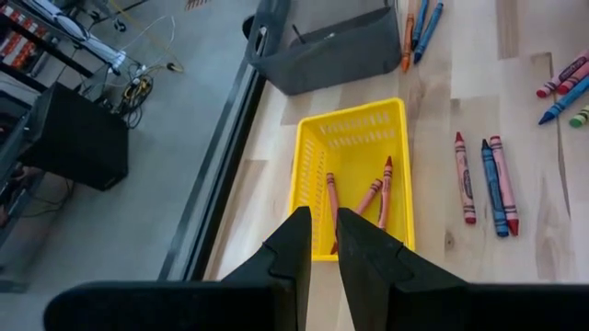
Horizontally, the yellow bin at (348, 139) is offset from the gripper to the right.
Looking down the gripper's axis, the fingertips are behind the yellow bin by 232 mm.
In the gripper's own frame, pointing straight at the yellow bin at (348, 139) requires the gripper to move down.
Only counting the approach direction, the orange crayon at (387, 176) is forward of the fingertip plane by 189 mm.
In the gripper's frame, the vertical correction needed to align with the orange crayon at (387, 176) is 57 mm down.
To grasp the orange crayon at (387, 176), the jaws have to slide right.
